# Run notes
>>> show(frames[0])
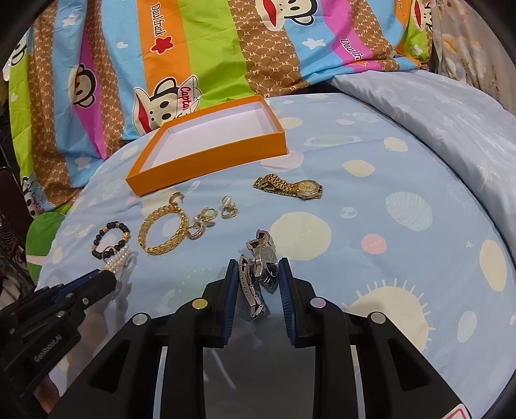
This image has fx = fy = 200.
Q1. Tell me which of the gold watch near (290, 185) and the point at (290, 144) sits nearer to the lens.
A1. The gold watch near (290, 185).

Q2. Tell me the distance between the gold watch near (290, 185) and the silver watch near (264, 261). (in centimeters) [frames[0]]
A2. 9.1 cm.

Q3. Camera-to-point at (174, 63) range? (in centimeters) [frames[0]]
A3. 38.8 cm.

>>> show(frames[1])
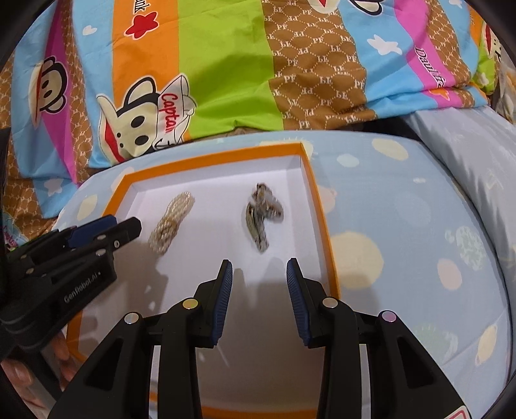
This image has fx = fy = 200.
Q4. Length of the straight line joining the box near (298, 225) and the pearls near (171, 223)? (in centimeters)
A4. 11.3 cm.

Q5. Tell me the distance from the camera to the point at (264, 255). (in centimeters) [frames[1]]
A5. 14.5 cm.

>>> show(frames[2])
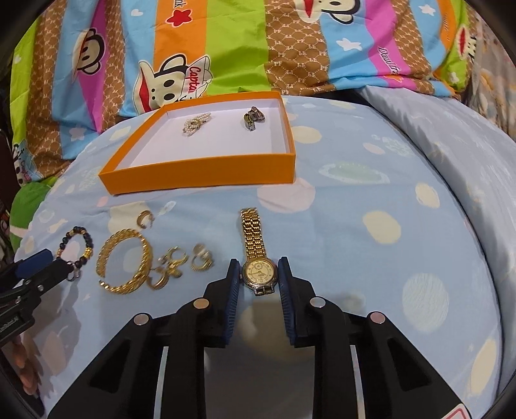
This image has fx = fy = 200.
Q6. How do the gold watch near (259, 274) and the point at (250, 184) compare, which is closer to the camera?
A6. The gold watch near (259, 274).

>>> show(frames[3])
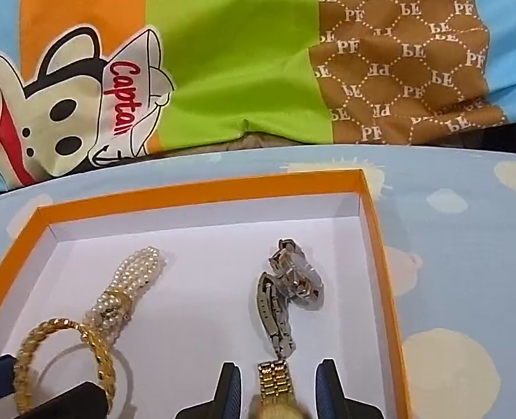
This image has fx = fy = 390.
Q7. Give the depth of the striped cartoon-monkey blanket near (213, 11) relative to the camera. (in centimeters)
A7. 30.2 cm.

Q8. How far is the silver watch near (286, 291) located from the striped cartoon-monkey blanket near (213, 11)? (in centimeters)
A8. 24.9 cm.

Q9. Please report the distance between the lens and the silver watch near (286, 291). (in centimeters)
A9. 17.1 cm.

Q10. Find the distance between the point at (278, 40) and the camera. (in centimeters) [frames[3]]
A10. 31.2 cm.

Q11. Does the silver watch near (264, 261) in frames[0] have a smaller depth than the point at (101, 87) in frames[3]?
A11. Yep.

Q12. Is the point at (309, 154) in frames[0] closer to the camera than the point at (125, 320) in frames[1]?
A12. Nope.

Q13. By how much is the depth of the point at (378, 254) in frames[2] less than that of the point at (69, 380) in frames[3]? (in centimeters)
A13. 3.7 cm.

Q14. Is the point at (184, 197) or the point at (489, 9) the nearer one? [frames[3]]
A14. The point at (184, 197).

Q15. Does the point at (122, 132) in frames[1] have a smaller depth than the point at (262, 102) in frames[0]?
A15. Yep.

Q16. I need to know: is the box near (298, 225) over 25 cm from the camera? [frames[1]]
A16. Nope.

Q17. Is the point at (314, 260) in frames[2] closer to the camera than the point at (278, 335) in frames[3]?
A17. Yep.

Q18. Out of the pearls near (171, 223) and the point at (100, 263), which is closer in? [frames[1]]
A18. The point at (100, 263).

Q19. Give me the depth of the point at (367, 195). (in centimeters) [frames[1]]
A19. 16.4 cm.

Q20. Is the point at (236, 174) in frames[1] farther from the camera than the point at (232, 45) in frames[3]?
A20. Nope.

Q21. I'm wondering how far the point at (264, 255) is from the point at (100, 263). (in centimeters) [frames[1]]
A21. 11.0 cm.

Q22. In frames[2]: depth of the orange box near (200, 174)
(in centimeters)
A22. 16.6 cm.

